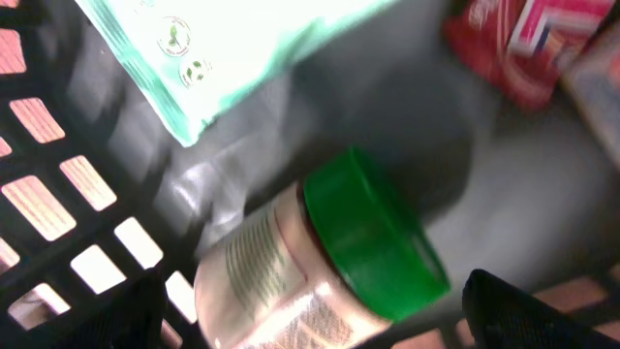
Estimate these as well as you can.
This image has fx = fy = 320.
The teal packet sits on which side of the fingers, left or right?

Left

Find the distance between the red glossy snack bar wrapper at (517, 39) and the camera. A rough figure will do. Spell it out.

One hundred sixteen millimetres

Distance from the jaw tips to the teal packet along the approach axis? A rough figure will do. Spell it out.

Fifty-eight millimetres

sideways + vertical offset from gripper axis to the red glossy snack bar wrapper at (517, 39)
A rough figure will do. Spell it out.

Right seventy-eight millimetres and up sixty-six millimetres

